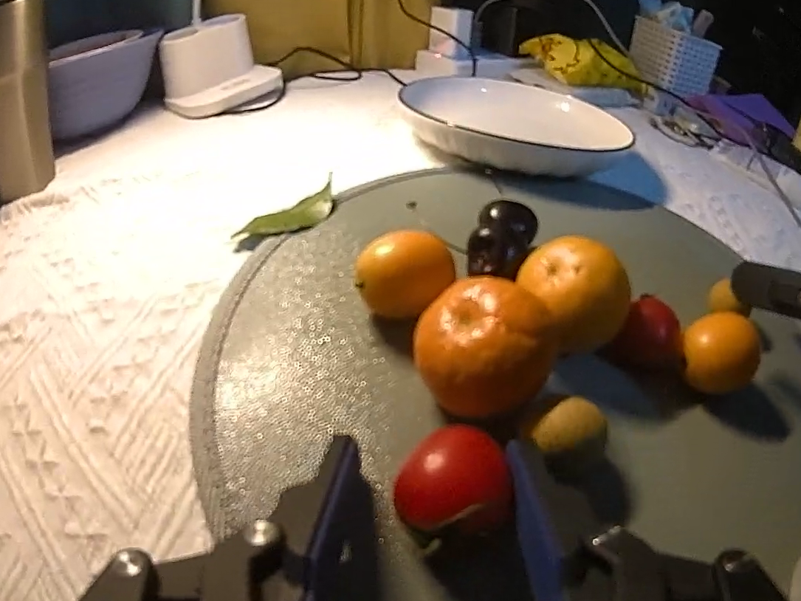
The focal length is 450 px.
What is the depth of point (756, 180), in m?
0.36
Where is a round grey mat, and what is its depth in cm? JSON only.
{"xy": [692, 489], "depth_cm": 13.4}
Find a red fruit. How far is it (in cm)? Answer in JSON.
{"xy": [453, 479], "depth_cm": 10.1}
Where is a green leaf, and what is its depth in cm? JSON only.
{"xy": [293, 215], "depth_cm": 21.5}
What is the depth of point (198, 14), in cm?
30.5
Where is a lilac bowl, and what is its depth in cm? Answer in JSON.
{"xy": [97, 83], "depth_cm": 24.8}
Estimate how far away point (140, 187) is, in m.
0.23
